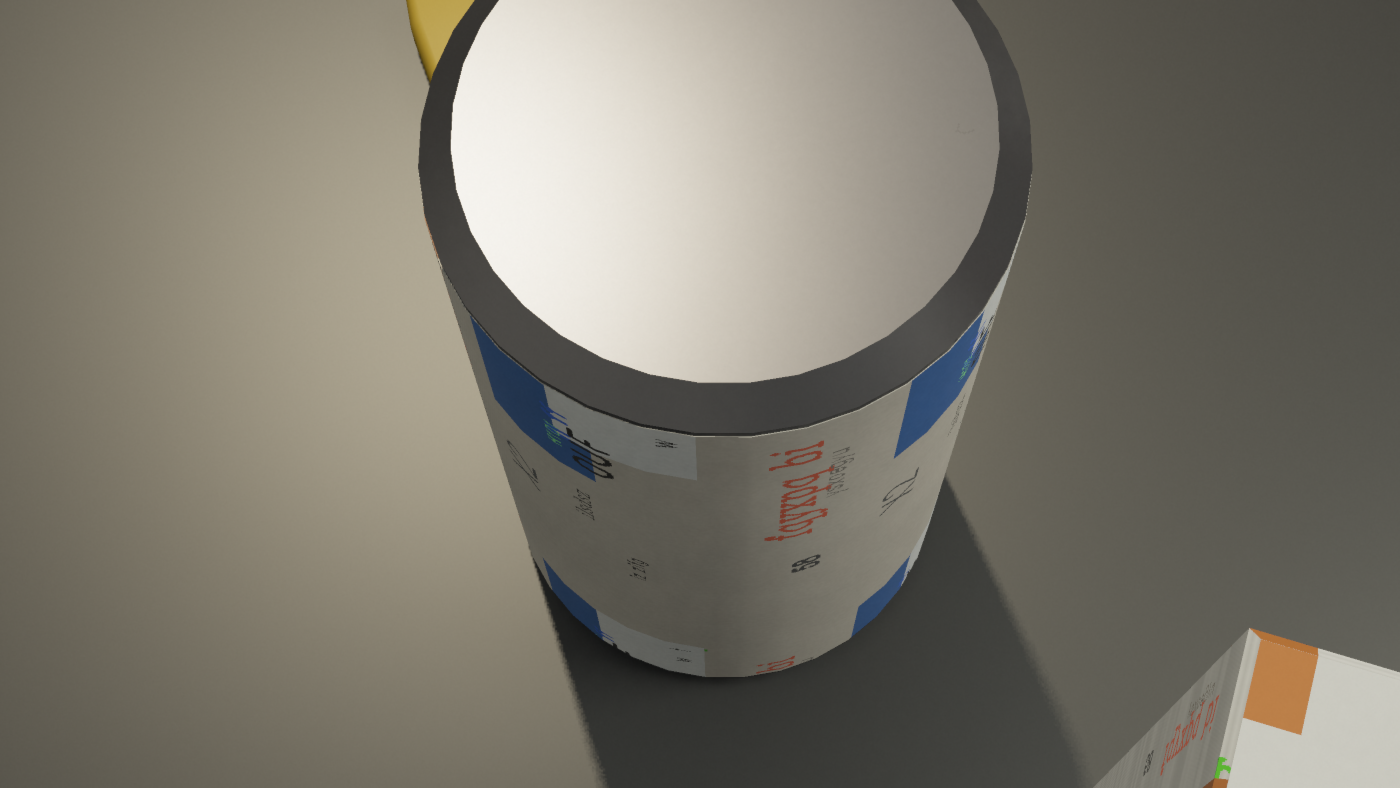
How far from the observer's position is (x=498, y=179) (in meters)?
0.218

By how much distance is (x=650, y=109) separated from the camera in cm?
22.1

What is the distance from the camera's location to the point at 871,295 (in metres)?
0.213

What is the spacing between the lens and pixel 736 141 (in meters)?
0.220

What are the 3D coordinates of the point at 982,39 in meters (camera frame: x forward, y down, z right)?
(0.225, -0.038, 0.030)

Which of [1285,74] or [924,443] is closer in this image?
[924,443]

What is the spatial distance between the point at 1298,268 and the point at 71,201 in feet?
0.677

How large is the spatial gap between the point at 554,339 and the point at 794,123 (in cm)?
3.5

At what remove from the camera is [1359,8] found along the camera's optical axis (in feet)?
1.192

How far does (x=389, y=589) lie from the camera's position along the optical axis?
1.080 feet

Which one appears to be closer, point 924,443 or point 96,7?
point 924,443

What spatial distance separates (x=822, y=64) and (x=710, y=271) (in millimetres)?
27

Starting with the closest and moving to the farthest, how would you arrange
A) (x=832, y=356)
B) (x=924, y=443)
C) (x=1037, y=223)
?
(x=832, y=356) → (x=924, y=443) → (x=1037, y=223)

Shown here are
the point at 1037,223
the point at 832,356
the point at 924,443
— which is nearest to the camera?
the point at 832,356

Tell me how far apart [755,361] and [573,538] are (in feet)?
0.223

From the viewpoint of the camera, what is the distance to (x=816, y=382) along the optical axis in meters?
0.211

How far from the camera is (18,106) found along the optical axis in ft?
1.180

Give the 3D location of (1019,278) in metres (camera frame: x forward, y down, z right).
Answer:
(0.346, -0.019, 0.053)

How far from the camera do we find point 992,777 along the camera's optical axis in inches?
12.51

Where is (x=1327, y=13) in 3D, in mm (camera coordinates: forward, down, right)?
(363, -66, 109)

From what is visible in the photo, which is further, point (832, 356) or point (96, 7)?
point (96, 7)

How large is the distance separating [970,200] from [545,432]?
0.054 m

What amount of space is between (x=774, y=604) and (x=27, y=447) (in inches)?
5.28
